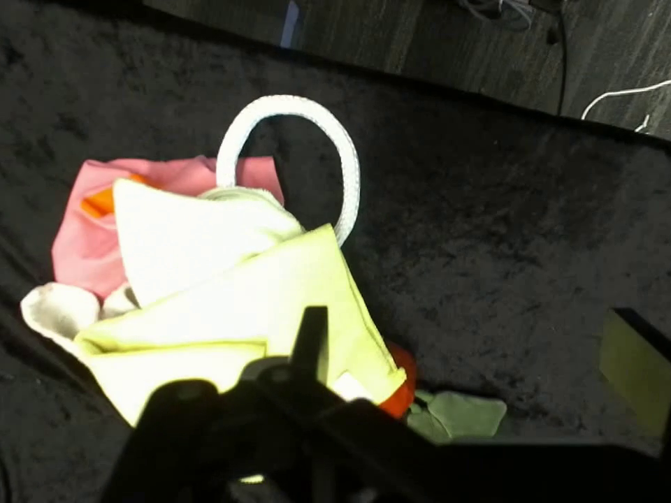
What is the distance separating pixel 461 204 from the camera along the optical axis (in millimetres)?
435

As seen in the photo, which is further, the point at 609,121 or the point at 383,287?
the point at 609,121

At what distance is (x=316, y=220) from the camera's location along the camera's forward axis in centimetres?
44.2

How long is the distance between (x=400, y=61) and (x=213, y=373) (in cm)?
109.3

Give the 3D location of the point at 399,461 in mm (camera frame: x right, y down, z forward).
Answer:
(10, 34, 82)

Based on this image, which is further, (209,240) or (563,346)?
(563,346)

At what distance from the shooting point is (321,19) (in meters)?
1.263

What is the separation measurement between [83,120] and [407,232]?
27.3 cm

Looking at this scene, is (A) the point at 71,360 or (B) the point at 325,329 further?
(A) the point at 71,360

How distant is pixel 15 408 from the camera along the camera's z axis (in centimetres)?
51.5

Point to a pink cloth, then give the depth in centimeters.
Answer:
(89, 245), 39.9 centimeters

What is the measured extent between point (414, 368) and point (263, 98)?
27.7 centimetres

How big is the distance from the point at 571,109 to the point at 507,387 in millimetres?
1067

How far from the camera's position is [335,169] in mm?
425

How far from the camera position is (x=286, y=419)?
4.08 inches

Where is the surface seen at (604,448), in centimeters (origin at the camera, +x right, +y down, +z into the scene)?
(4.9, 3.6, 9.1)

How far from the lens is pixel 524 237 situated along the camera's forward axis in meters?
0.446

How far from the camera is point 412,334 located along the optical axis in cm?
48.5
